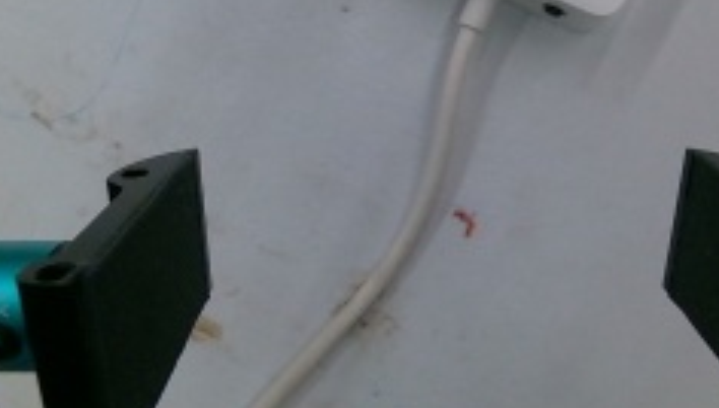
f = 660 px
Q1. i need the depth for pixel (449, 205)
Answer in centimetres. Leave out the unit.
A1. 25.2

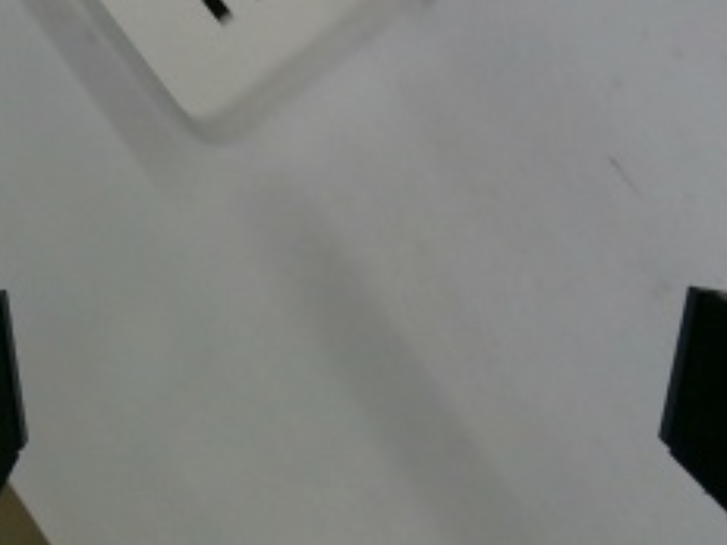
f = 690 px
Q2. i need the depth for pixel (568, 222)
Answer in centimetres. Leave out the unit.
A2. 24.1

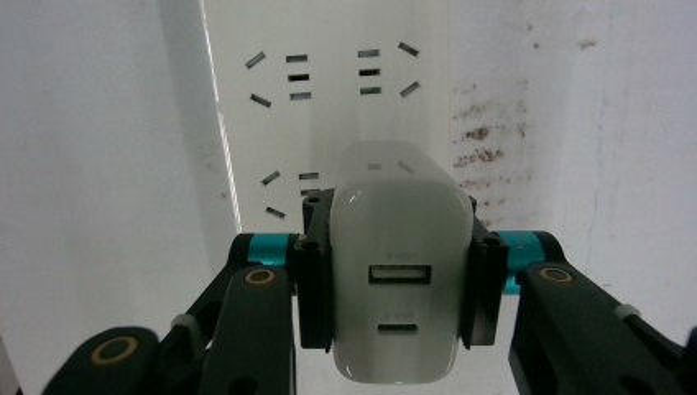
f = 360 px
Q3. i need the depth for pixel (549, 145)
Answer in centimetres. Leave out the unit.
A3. 16.7

